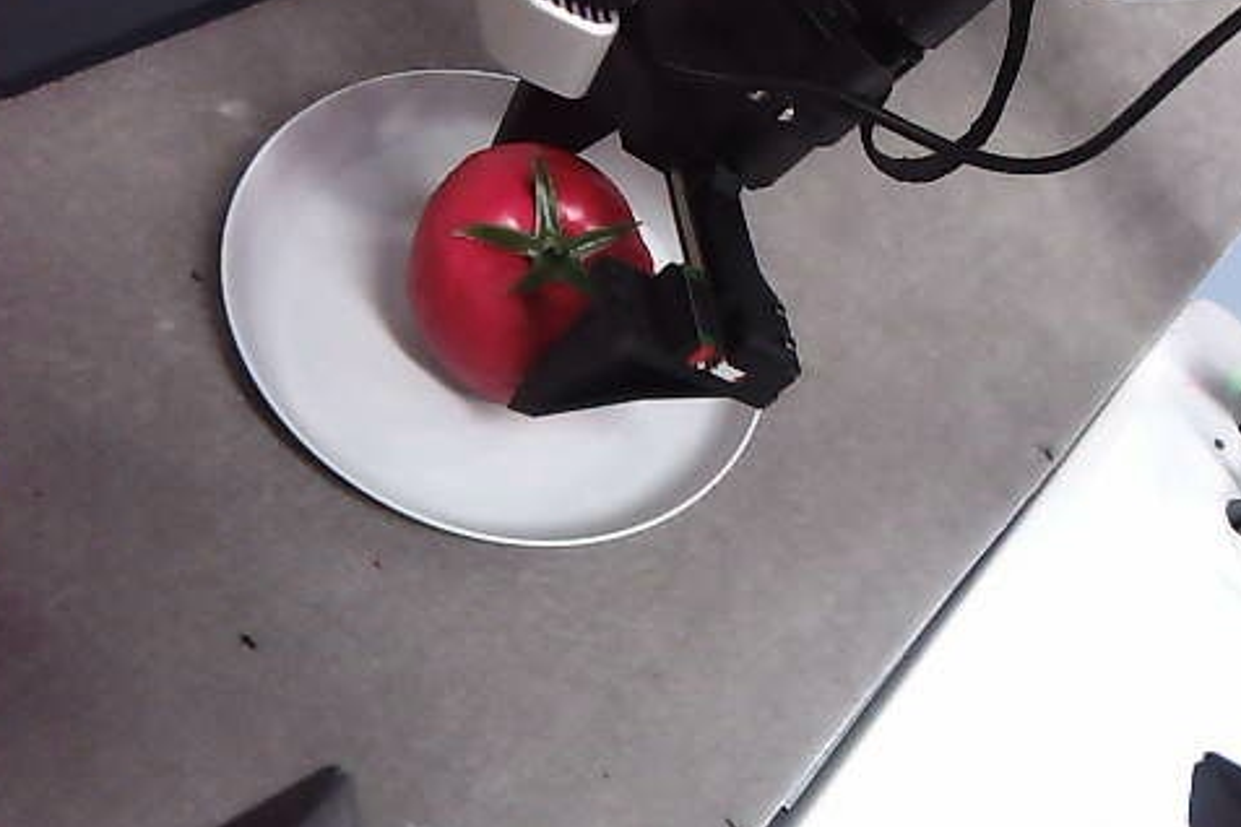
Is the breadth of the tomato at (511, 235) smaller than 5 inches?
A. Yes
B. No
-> A. Yes
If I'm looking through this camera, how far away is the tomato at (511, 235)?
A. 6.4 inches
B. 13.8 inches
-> B. 13.8 inches
